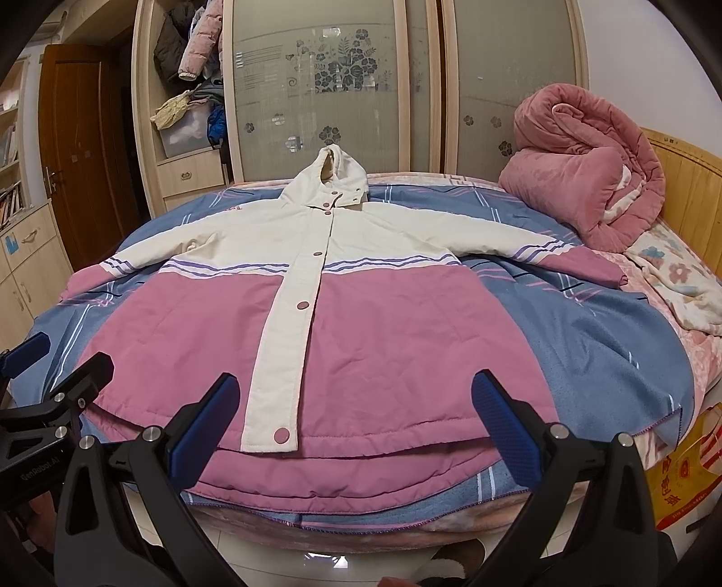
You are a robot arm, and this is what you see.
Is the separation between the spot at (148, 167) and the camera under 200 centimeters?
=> yes
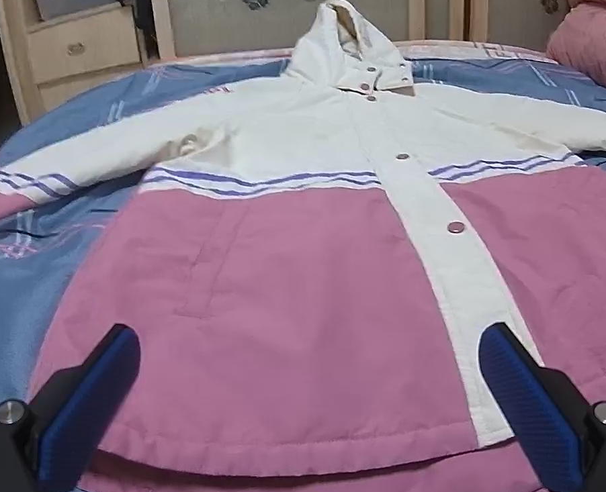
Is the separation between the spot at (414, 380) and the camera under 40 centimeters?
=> yes
